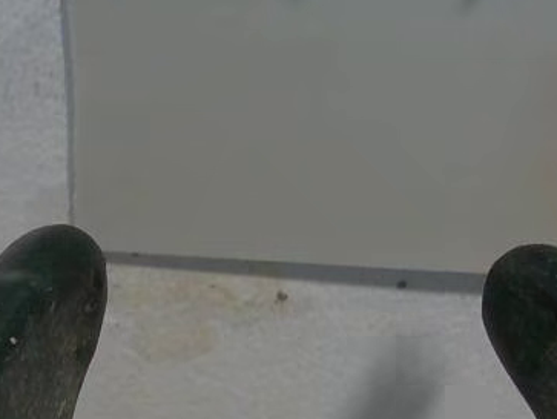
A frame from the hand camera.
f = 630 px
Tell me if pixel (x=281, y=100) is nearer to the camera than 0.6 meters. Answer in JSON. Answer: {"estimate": true}
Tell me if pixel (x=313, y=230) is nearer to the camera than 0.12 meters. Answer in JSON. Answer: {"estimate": false}
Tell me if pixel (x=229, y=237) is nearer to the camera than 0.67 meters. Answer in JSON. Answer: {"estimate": true}
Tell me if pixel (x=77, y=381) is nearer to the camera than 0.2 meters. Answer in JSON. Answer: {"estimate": true}
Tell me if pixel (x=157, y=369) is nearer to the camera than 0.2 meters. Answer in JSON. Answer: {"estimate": false}
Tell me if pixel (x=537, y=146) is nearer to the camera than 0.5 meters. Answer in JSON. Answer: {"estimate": true}
